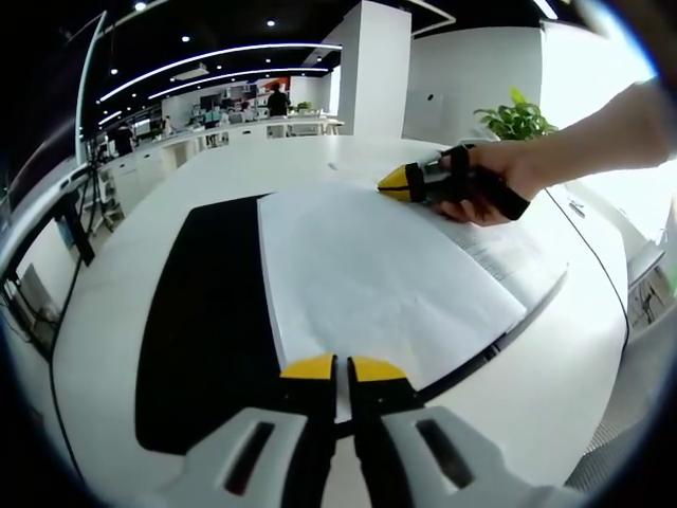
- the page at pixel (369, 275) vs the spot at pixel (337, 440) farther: The page at pixel (369, 275)
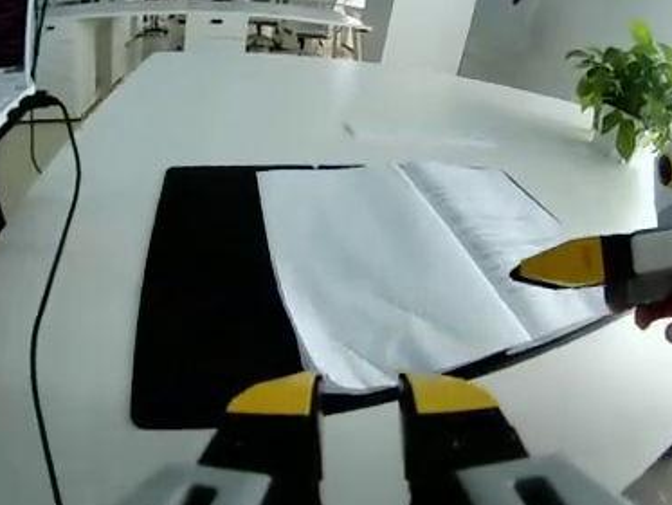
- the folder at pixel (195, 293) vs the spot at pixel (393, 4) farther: The spot at pixel (393, 4)
